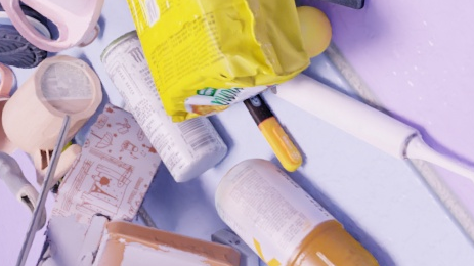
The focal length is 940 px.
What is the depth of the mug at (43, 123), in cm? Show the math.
Opposite edges: (87, 62), (13, 147)
Physical span ≈ 12.5 cm
Apparent span = √((87 - 13)² + (147 - 62)²) = 113 px
Depth = focal length × physical span / apparent span = 940 × 12.5 / 113 = 104.0 cm
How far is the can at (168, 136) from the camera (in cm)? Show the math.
Opposite edges: (114, 40), (207, 171)
Physical span ≈ 15.3 cm
Apparent span = √((207 - 114)² + (171 - 40)²) = 161 px
Depth = focal length × physical span / apparent span = 940 × 15.3 / 161 = 89.3 cm
